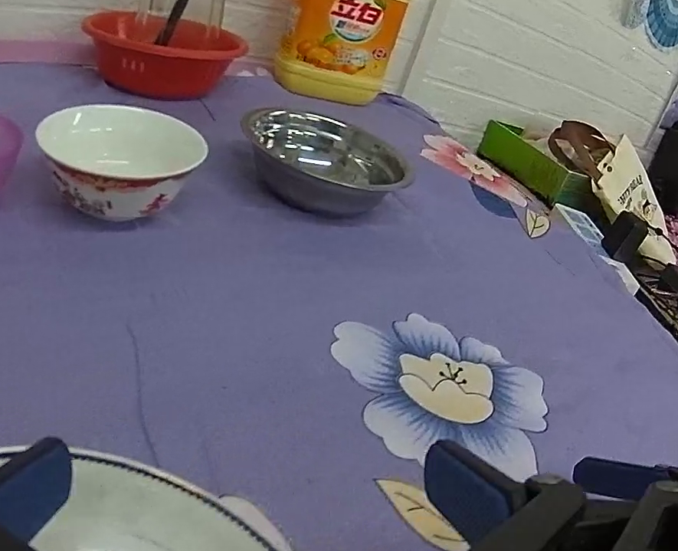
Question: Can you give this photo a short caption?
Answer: Bowls and other household items sit on a purple floral cloth against a white brick-patterned wall.

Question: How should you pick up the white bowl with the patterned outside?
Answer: Grip it gently by the rim and keep it level, since it looks like it could chip or break if dropped.

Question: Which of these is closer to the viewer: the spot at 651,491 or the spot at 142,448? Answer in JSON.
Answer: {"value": "spot at 651,491"}

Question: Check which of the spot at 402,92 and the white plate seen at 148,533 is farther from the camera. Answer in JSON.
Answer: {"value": "spot at 402,92"}

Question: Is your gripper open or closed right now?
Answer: It is open, with a wide gap between the dark fingers at the bottom of the view.

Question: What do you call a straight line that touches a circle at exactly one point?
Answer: It is called a tangent.

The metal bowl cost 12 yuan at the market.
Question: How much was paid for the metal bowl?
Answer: 12 yuan

